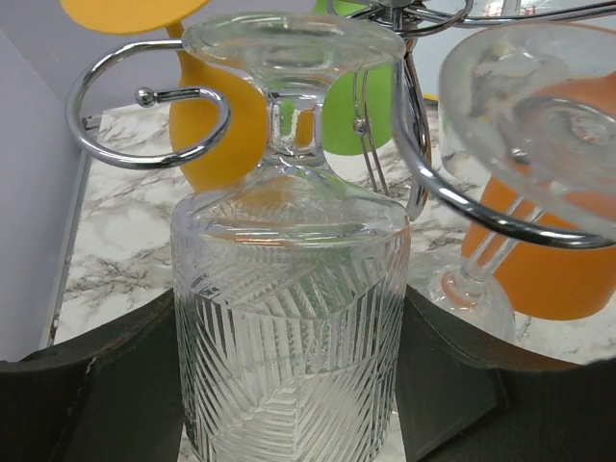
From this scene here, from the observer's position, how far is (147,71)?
640 millimetres

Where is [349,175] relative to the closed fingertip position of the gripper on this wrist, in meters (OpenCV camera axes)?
(0.060, -0.102, 0.371)

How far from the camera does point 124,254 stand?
494mm

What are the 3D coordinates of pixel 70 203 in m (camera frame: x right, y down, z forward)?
(-0.374, -0.050, 0.580)

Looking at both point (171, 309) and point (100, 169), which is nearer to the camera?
point (171, 309)

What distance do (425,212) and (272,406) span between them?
1.367ft

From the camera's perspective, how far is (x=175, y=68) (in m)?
0.647

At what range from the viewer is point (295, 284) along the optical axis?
3.55 inches

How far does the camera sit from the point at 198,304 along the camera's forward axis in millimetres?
96

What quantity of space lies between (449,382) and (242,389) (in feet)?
0.167

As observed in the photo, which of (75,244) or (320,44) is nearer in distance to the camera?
(320,44)

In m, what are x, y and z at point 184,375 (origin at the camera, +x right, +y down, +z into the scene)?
(-0.036, 0.040, 0.107)

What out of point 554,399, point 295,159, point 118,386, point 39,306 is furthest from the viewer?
point 39,306

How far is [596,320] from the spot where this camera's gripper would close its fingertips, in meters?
0.384

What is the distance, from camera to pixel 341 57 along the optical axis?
91 millimetres

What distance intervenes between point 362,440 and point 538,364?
2.19 inches

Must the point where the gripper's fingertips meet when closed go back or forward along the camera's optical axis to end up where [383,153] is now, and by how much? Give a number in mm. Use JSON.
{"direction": "forward", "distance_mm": 387}

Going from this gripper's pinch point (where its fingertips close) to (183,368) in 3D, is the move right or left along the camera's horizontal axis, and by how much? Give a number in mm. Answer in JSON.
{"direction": "left", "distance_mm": 30}

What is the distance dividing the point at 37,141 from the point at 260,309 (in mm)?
646

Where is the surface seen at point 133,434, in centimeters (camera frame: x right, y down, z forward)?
(-3.9, 4.4, 8.2)

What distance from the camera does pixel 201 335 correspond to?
97 mm

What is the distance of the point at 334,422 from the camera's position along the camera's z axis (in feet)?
0.320

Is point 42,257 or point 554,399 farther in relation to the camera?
point 42,257

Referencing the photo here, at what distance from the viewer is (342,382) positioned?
0.097 m

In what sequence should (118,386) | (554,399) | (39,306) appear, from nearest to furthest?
(554,399)
(118,386)
(39,306)

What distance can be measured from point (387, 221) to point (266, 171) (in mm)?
35

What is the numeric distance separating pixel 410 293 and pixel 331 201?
4.4cm
